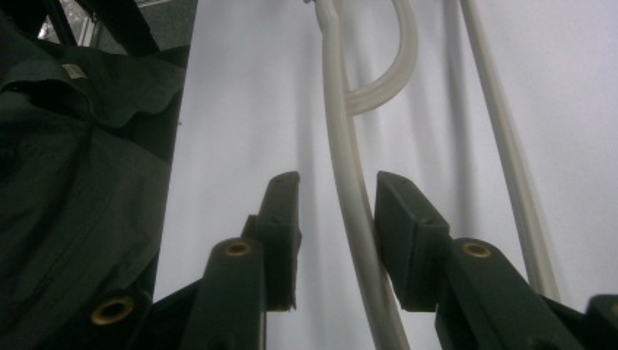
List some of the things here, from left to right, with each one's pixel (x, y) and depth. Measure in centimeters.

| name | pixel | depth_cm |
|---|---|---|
| dark green cloth | [82, 201] | 31.3 |
| white plastic tube | [541, 277] | 15.5 |

